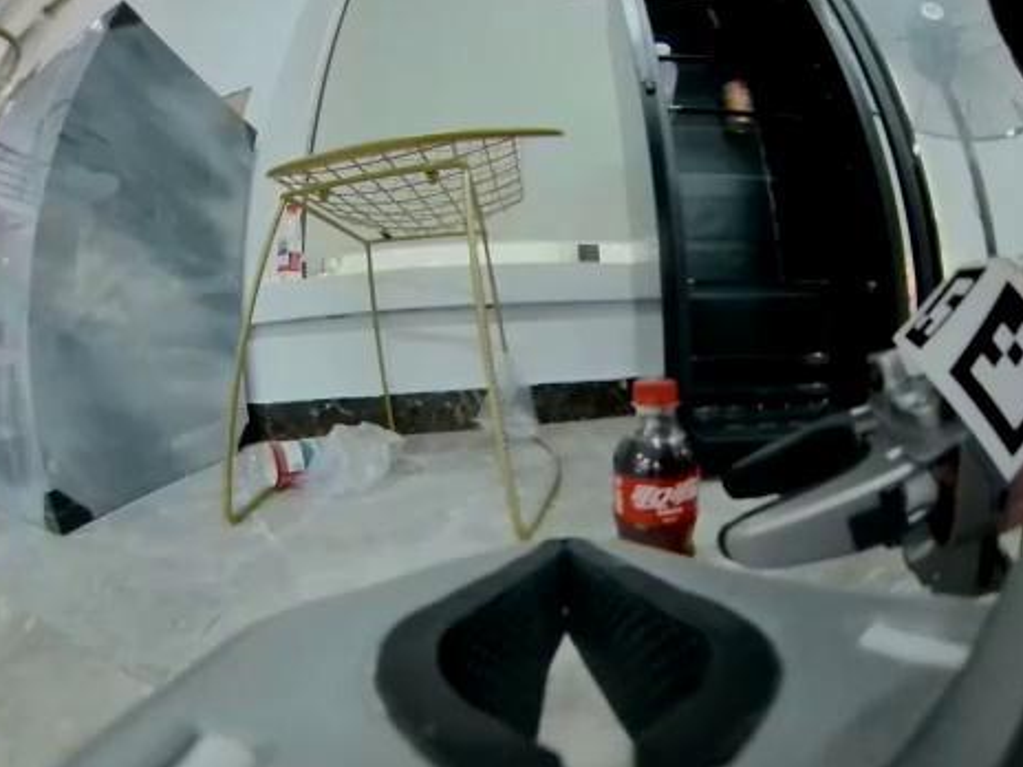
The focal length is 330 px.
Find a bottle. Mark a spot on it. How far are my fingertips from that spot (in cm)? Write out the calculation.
Where the fingertips would meet: at (574, 526), depth ≈ 11.0 cm
Bottle: at (658, 472), depth ≈ 19.8 cm
Forward = object depth - fingertip depth = 19.8 - 11.0 = 8.8 cm
Right of the fingertips ≈ 5.8 cm
Down from the fingertips ≈ 0.9 cm
Total distance = √(forward² + right² + down²) = √(8.8² + 5.8² + 0.9²) = 10.6 cm
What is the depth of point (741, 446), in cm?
38.0
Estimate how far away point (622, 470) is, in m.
0.21
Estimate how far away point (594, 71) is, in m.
0.98
